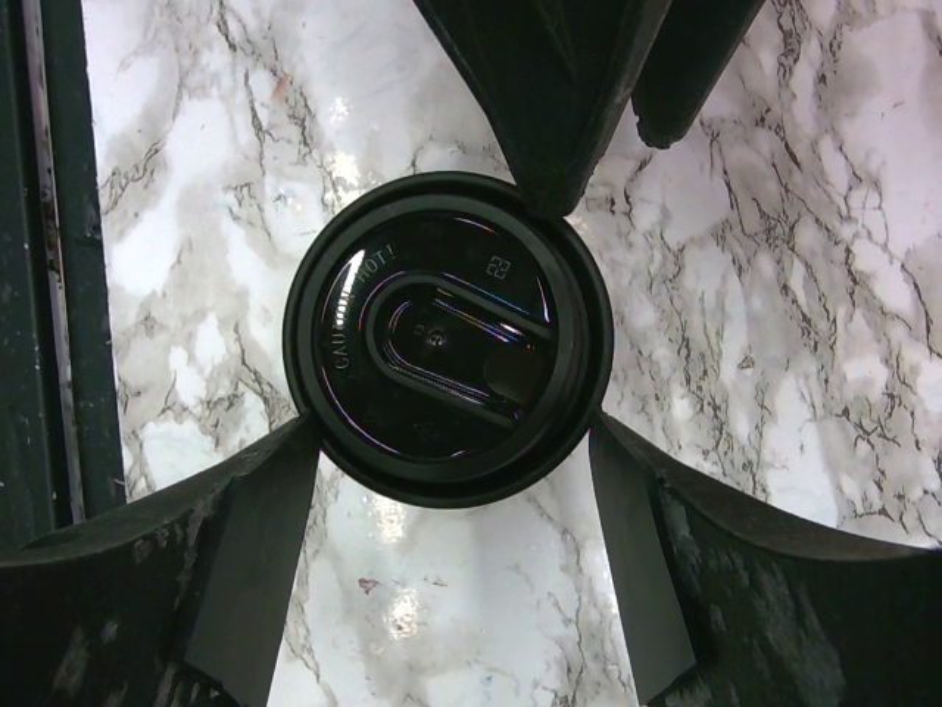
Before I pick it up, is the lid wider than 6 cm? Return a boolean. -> True
